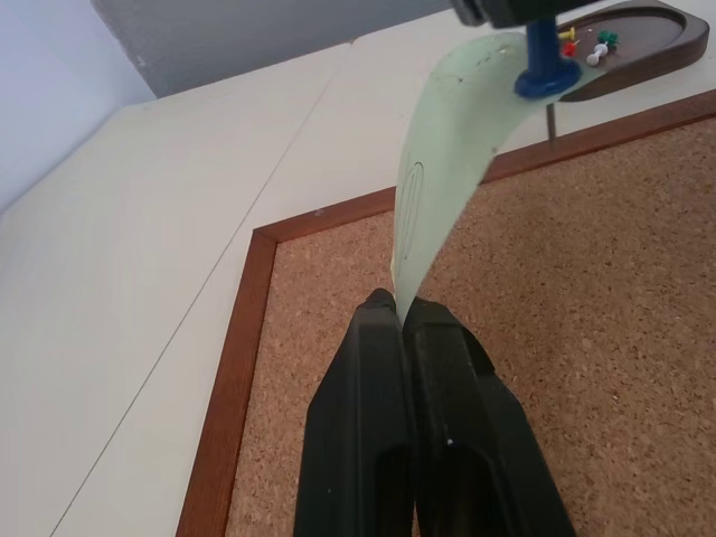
distance from camera to the surface at (74, 309):
0.297m
estimated depth of the blue pushpin seen at (545, 68):
0.070m
distance from camera to the tray seen at (627, 39):
0.270m
lens-to-surface at (195, 335) distance:
0.234m
estimated 3D distance, the blue pushpin seen at (545, 68) to the tray seen at (627, 39):
0.268m
direct distance the surface at (500, 135)–the surface at (195, 335):
0.200m
